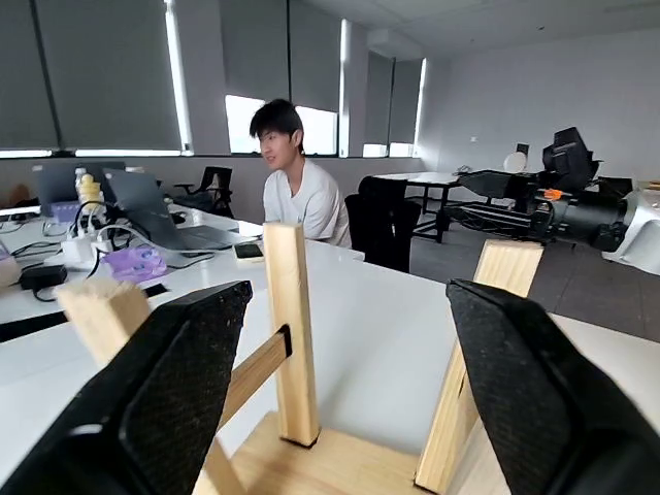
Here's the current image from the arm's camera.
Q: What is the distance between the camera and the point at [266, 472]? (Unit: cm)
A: 27.9 centimeters
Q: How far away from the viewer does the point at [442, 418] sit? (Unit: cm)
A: 24.2 centimeters
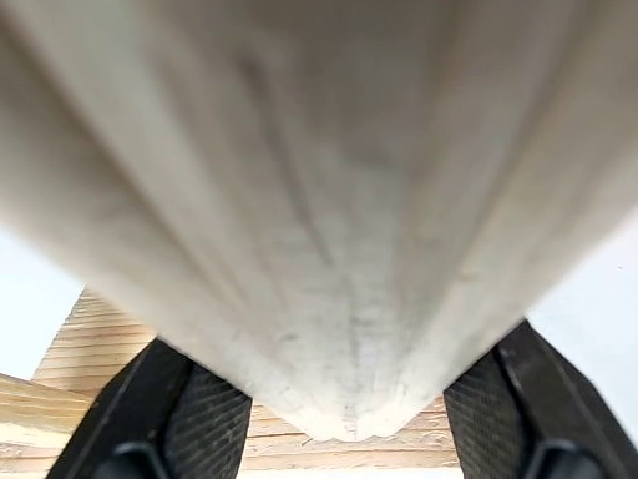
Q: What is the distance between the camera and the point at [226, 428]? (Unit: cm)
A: 7.1 centimeters
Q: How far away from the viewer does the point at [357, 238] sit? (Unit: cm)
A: 4.7 centimeters
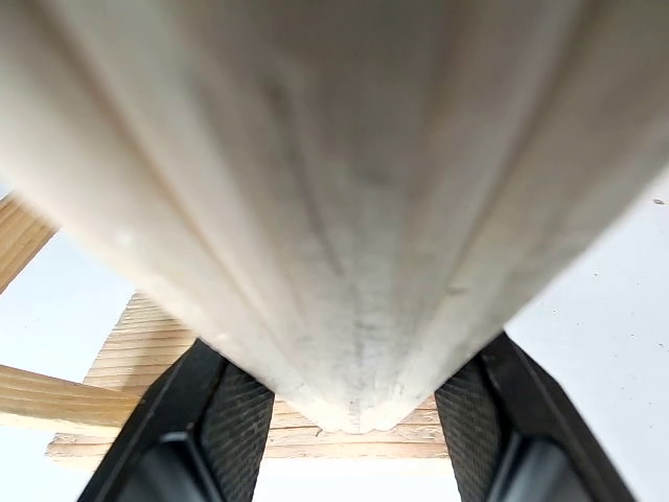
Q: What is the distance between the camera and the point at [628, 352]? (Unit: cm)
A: 19.8 centimeters
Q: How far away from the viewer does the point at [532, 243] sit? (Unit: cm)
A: 4.4 centimeters
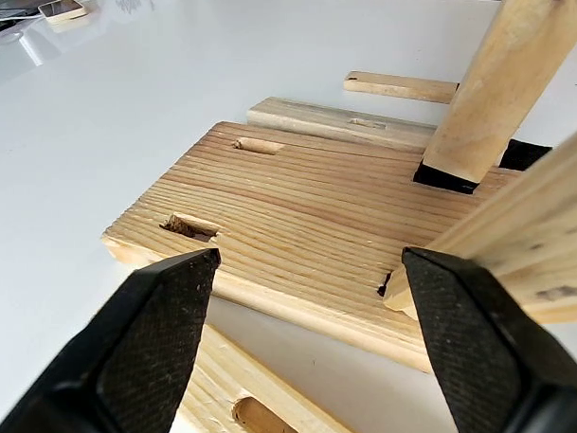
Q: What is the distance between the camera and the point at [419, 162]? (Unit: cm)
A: 20.4 centimeters
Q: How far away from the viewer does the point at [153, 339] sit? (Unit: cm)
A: 6.2 centimeters
